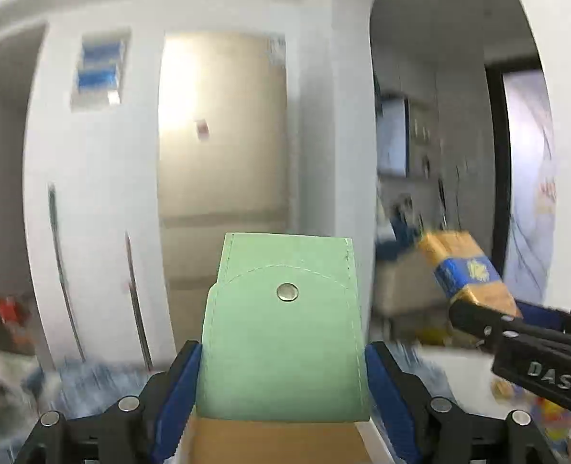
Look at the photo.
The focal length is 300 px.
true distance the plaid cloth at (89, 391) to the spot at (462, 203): 2.33 m.
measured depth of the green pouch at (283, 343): 0.11 m.
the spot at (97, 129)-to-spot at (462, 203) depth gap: 0.59 m.
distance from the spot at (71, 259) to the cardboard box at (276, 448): 1.62 m.
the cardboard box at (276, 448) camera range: 0.30 m.
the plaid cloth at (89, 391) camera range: 0.34 m.
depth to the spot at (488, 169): 1.69 m.
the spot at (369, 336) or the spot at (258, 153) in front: The spot at (258, 153).
